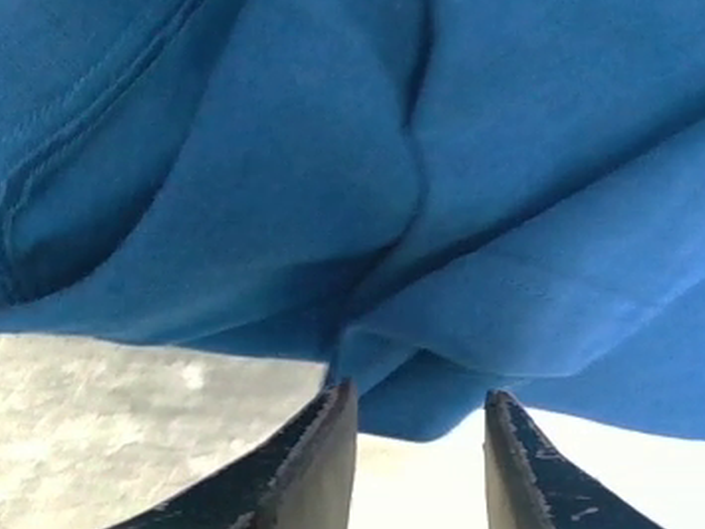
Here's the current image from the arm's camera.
State the lateral offset of the navy cloth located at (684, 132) with respect to the gripper tips. Tell me briefly. Close to 60 mm right.
Is the gripper going to be short of the navy cloth even after moving 100 mm in the direction it points? Return a boolean. false
